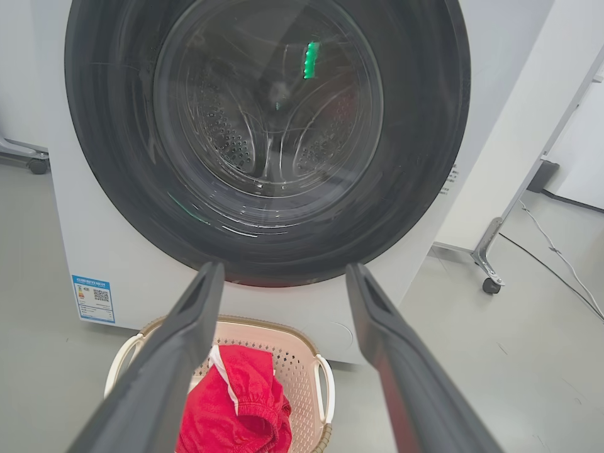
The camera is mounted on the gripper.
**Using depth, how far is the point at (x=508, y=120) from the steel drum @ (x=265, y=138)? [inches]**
33.1 inches

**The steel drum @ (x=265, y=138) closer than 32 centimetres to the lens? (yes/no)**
no

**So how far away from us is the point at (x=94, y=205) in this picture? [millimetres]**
432 millimetres

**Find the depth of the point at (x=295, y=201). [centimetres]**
42.7 centimetres

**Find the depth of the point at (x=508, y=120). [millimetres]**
912 millimetres

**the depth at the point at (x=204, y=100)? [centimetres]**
39.7 centimetres

